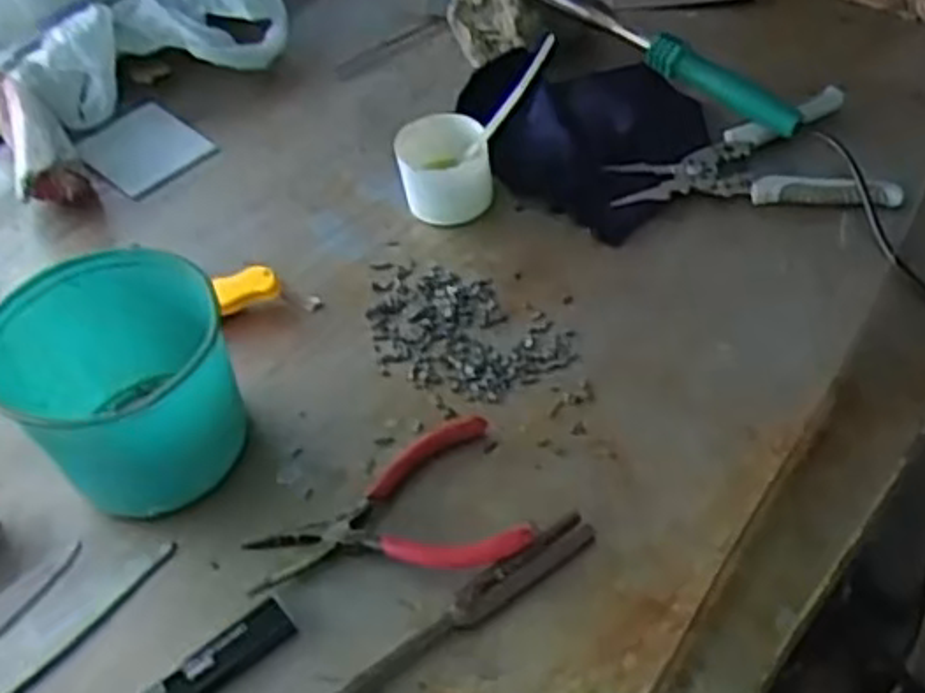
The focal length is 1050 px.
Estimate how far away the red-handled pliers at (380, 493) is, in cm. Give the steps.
Opposite edges: (242, 545), (483, 436)
Real size parallel to the image plane ≈ 14.4 cm
Apparent size = √((483 − 242)² + (545 − 436)²) = 265 px
Distance from the camera = focal length × real size ÷ apparent size = 1050 × 14.4 ÷ 265 = 57.1 cm
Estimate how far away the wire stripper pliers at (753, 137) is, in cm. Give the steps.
Opposite edges: (617, 198), (904, 200)
Real size parallel to the image plane ≈ 20.5 cm
Apparent size = √((904 − 617)² + (200 − 198)²) = 287 px
Distance from the camera = focal length × real size ÷ apparent size = 1050 × 20.5 ÷ 287 = 75.0 cm
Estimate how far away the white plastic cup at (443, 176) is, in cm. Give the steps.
Opposite edges: (445, 112), (445, 227)
Real size parallel to the image plane ≈ 8.1 cm
Apparent size = 227 − 112 = 115 px
Distance from the camera = focal length × real size ÷ apparent size = 1050 × 8.1 ÷ 115 = 74.0 cm
